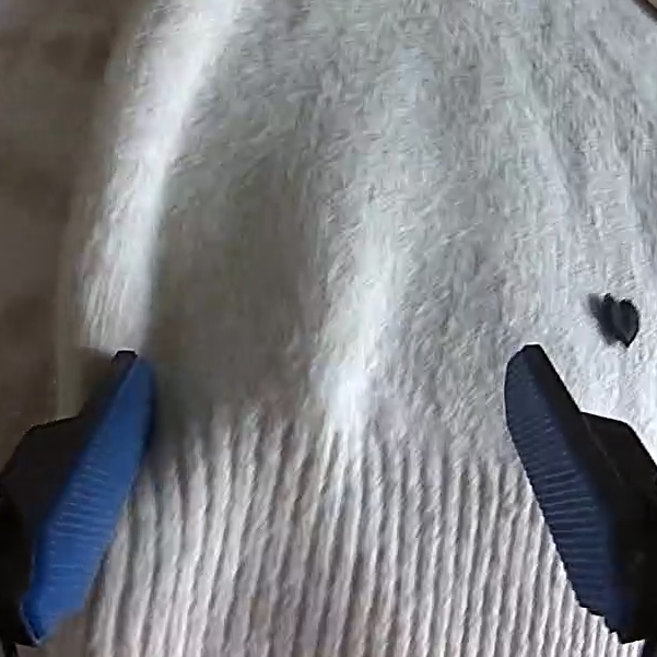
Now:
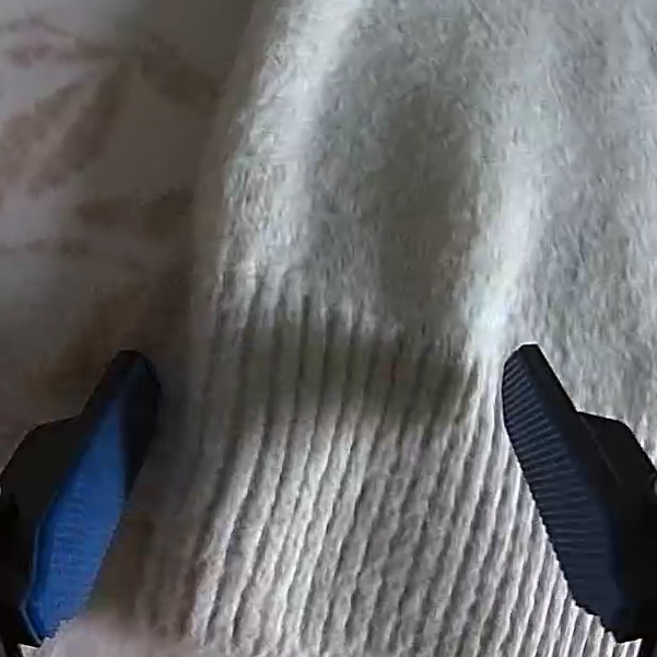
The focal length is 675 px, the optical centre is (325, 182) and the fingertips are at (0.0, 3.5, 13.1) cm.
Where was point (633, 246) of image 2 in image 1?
[510, 284]
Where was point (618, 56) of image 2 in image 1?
[493, 80]
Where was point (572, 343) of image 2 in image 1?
[444, 395]
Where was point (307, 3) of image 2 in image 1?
[150, 94]
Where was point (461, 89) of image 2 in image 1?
[311, 153]
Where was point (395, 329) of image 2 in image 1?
[251, 415]
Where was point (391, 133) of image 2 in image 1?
[236, 217]
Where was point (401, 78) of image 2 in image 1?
[246, 153]
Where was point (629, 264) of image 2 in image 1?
[505, 304]
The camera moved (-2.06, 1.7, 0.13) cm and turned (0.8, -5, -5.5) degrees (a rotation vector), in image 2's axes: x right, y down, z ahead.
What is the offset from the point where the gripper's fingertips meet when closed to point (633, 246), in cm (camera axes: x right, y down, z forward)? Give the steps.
Match in image 1: (510, 284)
Lens distortion: large, but it mostly cancels out here
Without the rotation = (510, 284) rotated by (-0.8, 5, 5.5) degrees = (564, 317)
Parallax in y = 317 − 246 = 71 px
Pixels from centre = 317 − 182 = 135 px
Depth = (focal length × move down − pixels from centre × move ahead) / parallax = (675 × 1.7 − 135 × 0.13) / 71 = (1147.5 − 17.55) / 71 = 1129.95 / 71 = 15.9 cm
Right of the camera ≈ 7.9 cm
Down from the camera ≈ 1.6 cm
From the fingertips = (right, down, depth) − fingertips = (7.9, 1.6, 15.9) − (0.0, 3.5, 13.1) = (7.9, -1.9, 2.8) cm
Would closing now pinch that exact spot? no
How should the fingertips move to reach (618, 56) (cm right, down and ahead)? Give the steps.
Match in image 1: (493, 80)
Lens distortion: too large to triangulate
Depth by eye ≈ 20.0 cm
Right of the camera ≈ 9.4 cm
Down from the camera ≈ -4.1 cm
From the fingertips = (right, down, depth) − fingertips = (9.4, -4.1, 20.0) − (0.0, 3.5, 13.1) = (9.4, -7.6, 6.9) cm
Would closing now pinch that exact spot? no
